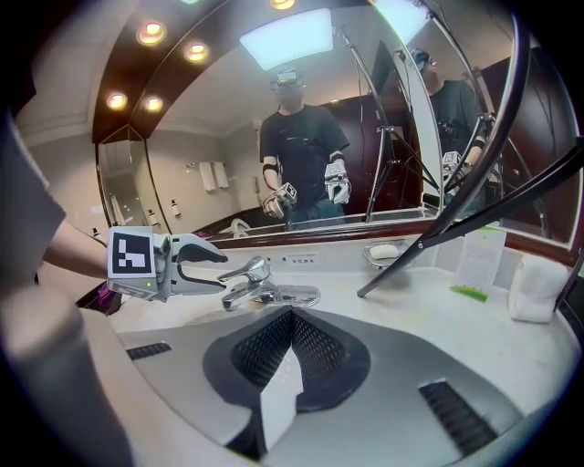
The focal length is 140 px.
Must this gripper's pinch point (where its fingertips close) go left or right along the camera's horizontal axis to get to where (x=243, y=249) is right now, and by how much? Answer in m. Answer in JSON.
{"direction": "left", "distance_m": 0.158}

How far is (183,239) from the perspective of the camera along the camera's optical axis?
21.0cm

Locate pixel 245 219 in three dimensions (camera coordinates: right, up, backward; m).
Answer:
(-0.712, 0.244, -1.953)

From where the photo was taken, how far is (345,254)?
0.333 m

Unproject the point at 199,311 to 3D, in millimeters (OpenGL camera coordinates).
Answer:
(-276, -221, -328)

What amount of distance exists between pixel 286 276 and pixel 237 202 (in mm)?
1878

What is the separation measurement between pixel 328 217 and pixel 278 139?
1.971 ft

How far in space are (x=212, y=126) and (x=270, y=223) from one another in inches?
64.27

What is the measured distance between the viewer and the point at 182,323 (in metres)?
0.287

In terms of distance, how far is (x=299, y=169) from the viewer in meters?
0.808

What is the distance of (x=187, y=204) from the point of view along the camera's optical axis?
4.189 ft

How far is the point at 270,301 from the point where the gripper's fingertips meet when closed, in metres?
0.250

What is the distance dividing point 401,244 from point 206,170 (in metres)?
1.937

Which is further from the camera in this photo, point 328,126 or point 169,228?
point 169,228

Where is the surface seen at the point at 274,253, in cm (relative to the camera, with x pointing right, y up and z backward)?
(-5.7, -5.1, -40.6)

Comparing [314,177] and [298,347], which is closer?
[298,347]

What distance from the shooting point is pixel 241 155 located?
172.3 cm

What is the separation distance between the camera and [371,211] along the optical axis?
0.409m

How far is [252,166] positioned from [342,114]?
1287mm

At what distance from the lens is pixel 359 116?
1041 mm

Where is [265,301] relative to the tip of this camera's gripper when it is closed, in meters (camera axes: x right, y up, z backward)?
(-0.063, -0.113, -0.220)

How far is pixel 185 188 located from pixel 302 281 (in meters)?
1.632

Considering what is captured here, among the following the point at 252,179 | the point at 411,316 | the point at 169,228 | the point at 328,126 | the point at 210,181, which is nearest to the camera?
the point at 411,316

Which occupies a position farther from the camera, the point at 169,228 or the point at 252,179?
the point at 252,179

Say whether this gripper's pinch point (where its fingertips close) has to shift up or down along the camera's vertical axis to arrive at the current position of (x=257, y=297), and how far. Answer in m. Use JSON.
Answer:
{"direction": "down", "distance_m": 0.108}

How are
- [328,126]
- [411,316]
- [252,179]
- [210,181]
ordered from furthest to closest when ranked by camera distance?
[252,179], [210,181], [328,126], [411,316]

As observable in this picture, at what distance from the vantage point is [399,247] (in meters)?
0.243
